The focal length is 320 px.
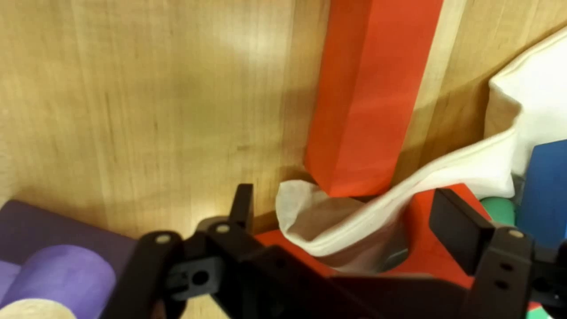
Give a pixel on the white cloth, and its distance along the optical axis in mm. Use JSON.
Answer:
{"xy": [469, 168], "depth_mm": 186}

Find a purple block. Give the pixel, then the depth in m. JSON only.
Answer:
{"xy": [67, 275], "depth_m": 0.163}

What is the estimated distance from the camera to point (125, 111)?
0.157 meters

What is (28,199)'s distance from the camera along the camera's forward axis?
0.161 metres

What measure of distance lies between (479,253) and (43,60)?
194 millimetres

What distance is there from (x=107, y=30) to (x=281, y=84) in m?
0.084

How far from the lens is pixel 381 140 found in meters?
0.166

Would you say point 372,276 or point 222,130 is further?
point 222,130

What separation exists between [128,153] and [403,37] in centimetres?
14.4

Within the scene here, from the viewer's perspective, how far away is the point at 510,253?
98 mm

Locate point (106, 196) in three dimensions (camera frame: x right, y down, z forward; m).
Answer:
(-0.095, 0.020, 0.173)

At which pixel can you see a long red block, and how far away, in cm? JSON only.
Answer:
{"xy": [376, 89], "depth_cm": 15.1}

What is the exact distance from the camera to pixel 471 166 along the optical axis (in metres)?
0.185

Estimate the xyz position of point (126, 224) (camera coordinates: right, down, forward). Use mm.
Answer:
(-89, 37, 184)

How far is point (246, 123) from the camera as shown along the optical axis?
17.9cm

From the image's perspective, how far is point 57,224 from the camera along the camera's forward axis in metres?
0.163

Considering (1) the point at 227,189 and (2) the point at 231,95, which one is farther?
(1) the point at 227,189

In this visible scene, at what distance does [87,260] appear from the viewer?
0.163 metres

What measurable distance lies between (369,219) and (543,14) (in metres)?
0.181

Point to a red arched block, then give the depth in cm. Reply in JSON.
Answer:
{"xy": [427, 252], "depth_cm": 18.5}

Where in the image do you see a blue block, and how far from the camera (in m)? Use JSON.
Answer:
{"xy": [545, 191], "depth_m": 0.211}

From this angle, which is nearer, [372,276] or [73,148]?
[372,276]
